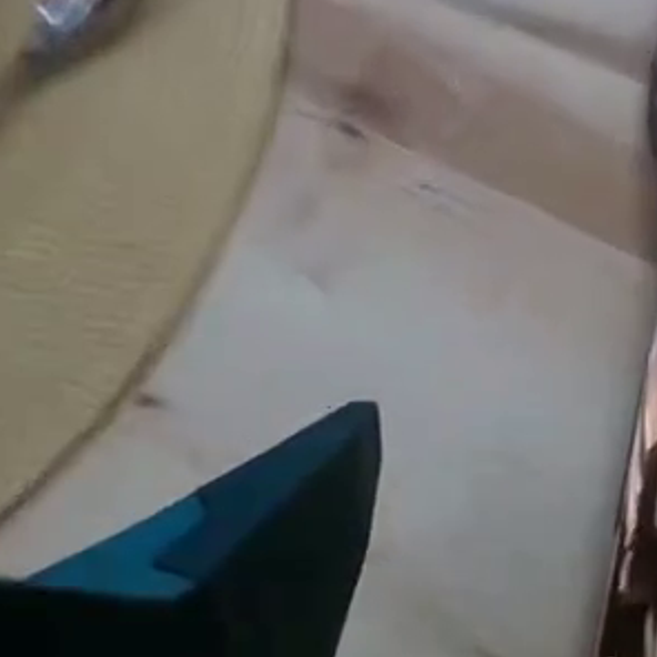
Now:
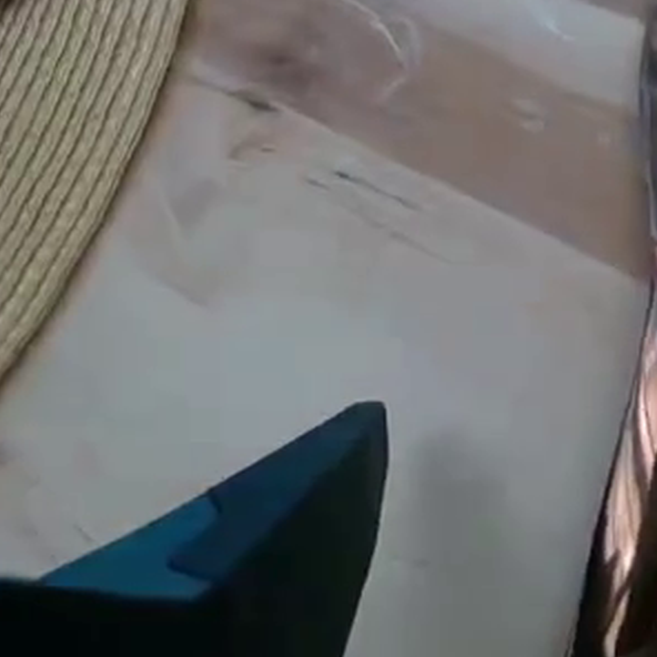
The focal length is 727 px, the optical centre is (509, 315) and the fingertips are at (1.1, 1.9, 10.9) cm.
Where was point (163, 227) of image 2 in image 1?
[282, 225]
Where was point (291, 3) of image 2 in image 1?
[369, 52]
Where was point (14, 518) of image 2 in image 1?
[180, 449]
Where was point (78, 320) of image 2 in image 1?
[219, 299]
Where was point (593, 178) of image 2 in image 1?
[610, 193]
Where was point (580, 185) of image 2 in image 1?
[601, 197]
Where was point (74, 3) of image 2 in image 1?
[187, 34]
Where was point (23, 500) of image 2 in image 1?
[185, 436]
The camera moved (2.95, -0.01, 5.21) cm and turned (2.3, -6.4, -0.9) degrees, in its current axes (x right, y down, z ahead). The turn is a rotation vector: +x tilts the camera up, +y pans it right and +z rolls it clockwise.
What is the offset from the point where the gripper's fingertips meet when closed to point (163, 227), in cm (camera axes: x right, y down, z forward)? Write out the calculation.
Same point in image 1: (282, 225)
Lens distortion: small
With the camera's turn undone = (282, 225) rotated by (-2.3, 6.4, 0.9) degrees = (370, 254)
Shift in x = 370 − 163 = 207 px
Pixels from centre = 370 − 509 = -139 px
Depth = (focal length × move right − pixels from centre × move ahead) / shift = (727 × 2.95 − (-139) × 5.21) / 207 = (2144.65 − (-724.19)) / 207 = 2868.84 / 207 = 13.9 cm
Right of the camera = (x − centre x) × depth / focal length = (163 − 509) × 13.9 / 727 = -6.6 cm
Down from the camera = (y − centre y) × depth / focal length = (227 − 315) × 13.9 / 727 = -1.7 cm
Offset = (right, down, depth) − fingertips = (-6.6, -1.7, 13.9) − (1.1, 1.9, 10.9) = (-7.7, -3.6, 3.0) cm
Between the fingers? no
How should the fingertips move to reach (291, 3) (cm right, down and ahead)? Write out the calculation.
Same point in image 1: (369, 52)
Lens distortion: small
With the camera's turn undone = (369, 52) rotated by (-2.3, 6.4, 0.9) degrees = (457, 87)
Shift in x = 457 − 291 = 166 px
Pixels from centre = 457 − 509 = -52 px
Depth = (focal length × move right − pixels from centre × move ahead) / shift = (727 × 2.95 − (-52) × 5.21) / 166 = (2144.65 − (-270.92)) / 166 = 2415.57 / 166 = 14.6 cm
Right of the camera = (x − centre x) × depth / focal length = (291 − 509) × 14.6 / 727 = -4.4 cm
Down from the camera = (y − centre y) × depth / focal length = (3 − 315) × 14.6 / 727 = -6.3 cm
Offset = (right, down, depth) − fingertips = (-4.4, -6.3, 14.6) − (1.1, 1.9, 10.9) = (-5.5, -8.2, 3.7) cm
Between the fingers? no
